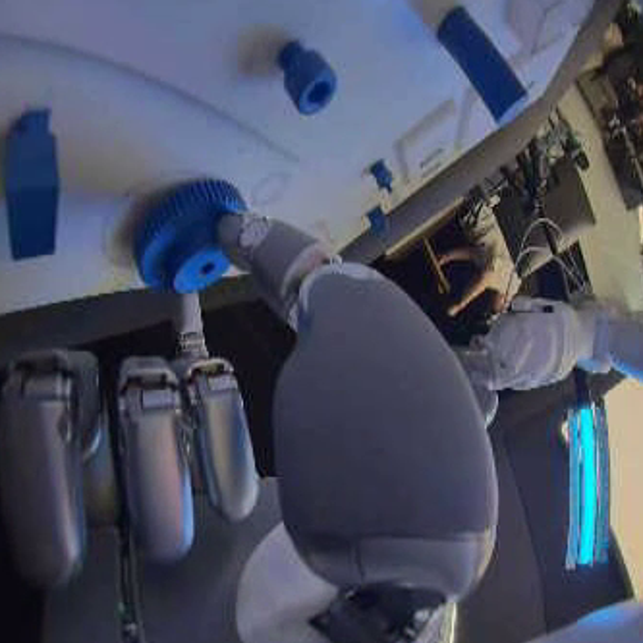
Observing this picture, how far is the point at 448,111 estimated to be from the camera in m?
0.162

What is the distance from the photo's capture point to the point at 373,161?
0.184m

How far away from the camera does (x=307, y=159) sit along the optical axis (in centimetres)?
13.5

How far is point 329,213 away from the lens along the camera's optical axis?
231 mm

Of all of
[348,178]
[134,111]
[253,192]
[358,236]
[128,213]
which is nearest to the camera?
[134,111]

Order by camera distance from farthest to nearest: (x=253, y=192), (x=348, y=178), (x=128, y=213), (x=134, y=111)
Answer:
1. (x=348, y=178)
2. (x=253, y=192)
3. (x=128, y=213)
4. (x=134, y=111)

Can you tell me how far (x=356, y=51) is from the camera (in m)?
0.074

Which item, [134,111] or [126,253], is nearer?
[134,111]

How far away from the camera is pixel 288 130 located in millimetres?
94

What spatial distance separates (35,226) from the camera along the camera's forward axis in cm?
3.2

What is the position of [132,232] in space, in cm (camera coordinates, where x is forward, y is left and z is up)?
(9.7, 8.6, 3.5)

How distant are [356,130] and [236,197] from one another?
73mm

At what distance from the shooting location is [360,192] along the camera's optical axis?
0.745 feet

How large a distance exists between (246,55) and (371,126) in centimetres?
10.1

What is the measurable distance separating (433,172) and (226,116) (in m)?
0.279

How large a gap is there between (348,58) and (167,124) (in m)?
0.065

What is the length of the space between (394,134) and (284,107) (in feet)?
0.376

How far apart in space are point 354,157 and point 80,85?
158 millimetres

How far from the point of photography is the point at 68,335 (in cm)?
12.3

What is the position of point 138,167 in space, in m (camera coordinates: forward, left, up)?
(0.071, 0.063, 0.046)

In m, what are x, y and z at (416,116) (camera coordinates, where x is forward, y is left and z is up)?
(0.157, -0.070, 0.111)

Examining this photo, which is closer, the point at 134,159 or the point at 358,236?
the point at 134,159

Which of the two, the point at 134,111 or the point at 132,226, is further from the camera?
the point at 132,226
